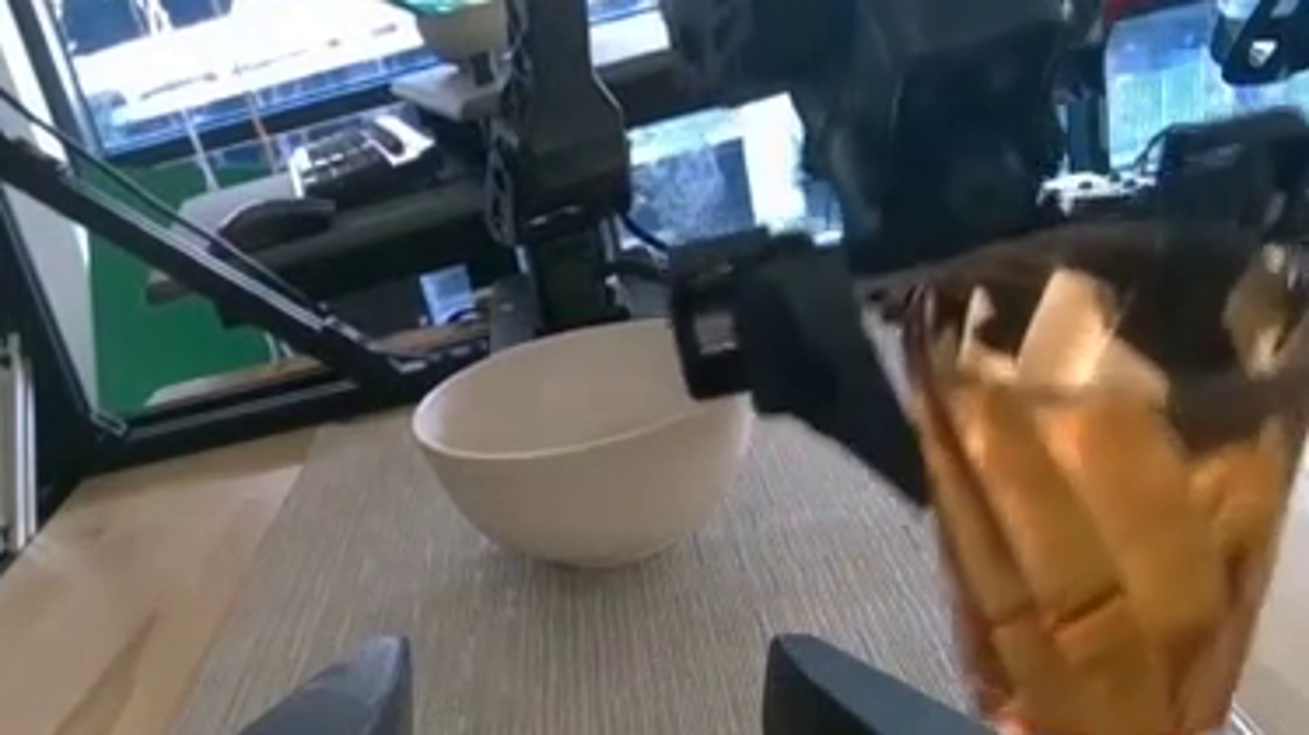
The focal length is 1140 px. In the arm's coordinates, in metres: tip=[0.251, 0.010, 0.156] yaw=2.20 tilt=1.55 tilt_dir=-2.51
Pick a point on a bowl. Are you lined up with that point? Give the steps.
Bowl: pixel (582, 453)
Going straight down, the gripper lands: below the picture
Error right in the picture ≈ 0.000 m
Error up in the picture ≈ 0.309 m
Picture right, in the arm's axes = (cos(yaw), sin(yaw)) = (cos(2.20), sin(2.20)) = (-0.589, 0.808)
Picture up, in the arm's axes = (-sin(yaw), cos(yaw)) = (-0.808, -0.589)
Move = error right × picture right + error up × picture up = 0.000 × (-0.589, 0.808) + 0.309 × (-0.808, -0.589) = (-0.250, -0.182) m
Goal = tip + move = (0.251, 0.010) + (-0.250, -0.182) = (0.001, -0.172) m
Distance to move = √((-0.250)² + (-0.182)²) = 0.309 m
Lined up (within 0.02 m)? 0.309 ≥ 0.02, so no
